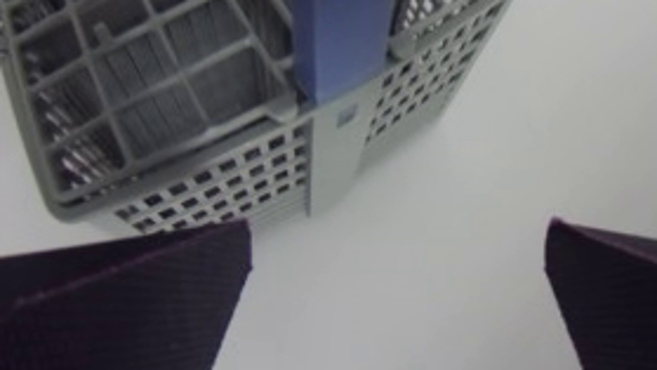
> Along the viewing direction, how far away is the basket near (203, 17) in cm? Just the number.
12.4
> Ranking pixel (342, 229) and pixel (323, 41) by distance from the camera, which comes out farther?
pixel (342, 229)
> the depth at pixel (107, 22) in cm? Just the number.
12.5
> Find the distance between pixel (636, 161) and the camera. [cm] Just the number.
24.6
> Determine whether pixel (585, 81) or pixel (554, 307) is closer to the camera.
pixel (554, 307)
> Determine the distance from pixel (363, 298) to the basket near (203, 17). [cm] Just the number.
14.1
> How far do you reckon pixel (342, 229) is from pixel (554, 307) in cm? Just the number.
10.2
